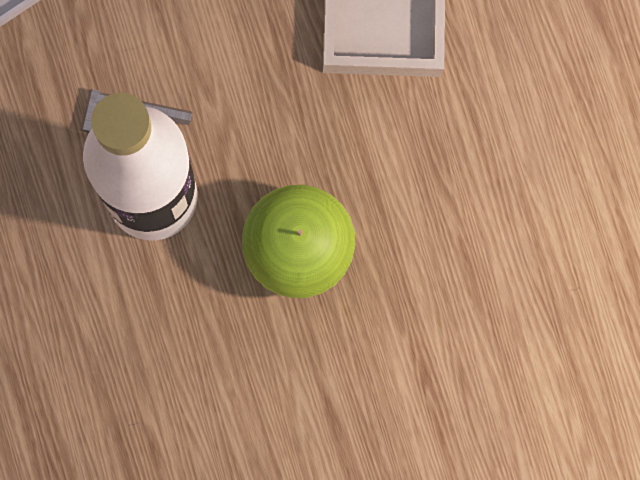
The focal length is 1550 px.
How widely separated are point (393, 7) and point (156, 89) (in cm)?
17.0

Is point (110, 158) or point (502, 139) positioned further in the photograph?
point (502, 139)

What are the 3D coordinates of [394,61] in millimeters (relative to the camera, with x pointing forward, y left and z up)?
(1025, -49, 118)

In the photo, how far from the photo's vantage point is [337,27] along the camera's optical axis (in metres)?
1.05

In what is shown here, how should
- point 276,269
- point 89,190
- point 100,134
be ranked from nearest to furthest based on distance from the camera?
1. point 100,134
2. point 276,269
3. point 89,190

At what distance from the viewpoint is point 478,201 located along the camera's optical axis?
103.7cm

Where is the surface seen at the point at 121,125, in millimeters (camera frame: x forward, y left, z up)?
(801, 103, 59)

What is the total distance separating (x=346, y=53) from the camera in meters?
1.04

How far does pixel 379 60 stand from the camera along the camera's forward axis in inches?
40.36

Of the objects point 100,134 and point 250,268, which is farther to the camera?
point 250,268

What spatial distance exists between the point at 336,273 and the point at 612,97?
0.767ft

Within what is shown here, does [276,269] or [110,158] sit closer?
[110,158]

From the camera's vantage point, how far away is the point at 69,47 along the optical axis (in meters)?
1.04

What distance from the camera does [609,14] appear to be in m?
1.06

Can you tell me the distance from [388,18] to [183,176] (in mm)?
228

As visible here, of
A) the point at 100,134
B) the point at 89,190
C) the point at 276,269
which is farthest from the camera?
the point at 89,190

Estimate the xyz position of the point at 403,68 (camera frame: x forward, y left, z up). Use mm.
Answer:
(1028, -56, 114)

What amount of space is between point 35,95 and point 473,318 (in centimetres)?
32.8

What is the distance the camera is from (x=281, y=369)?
1016 millimetres

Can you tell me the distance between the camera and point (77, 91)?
1038 millimetres

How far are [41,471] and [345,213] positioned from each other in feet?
0.85

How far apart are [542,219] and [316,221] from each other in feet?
0.55

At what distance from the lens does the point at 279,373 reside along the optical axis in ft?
3.33
